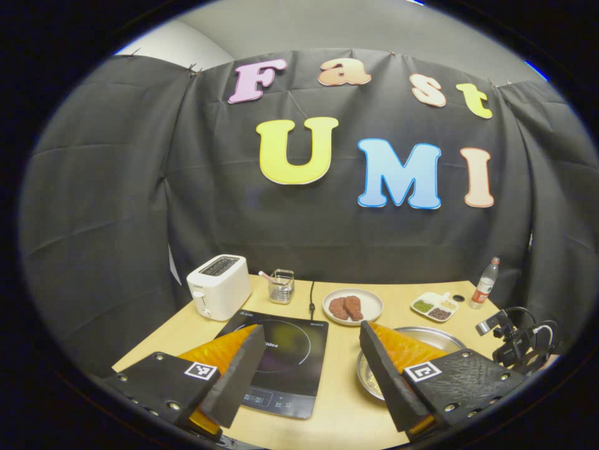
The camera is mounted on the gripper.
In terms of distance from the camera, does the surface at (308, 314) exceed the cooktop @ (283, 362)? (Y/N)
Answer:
Y
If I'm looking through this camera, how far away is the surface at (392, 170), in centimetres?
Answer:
The camera is 74.2 cm from the surface at (392, 170).
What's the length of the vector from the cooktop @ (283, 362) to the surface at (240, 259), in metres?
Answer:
Roughly 0.456 m in a straight line.
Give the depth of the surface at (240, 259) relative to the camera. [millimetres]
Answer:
716 mm.
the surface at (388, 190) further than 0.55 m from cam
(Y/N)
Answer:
Y
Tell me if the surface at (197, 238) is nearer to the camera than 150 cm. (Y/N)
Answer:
Y
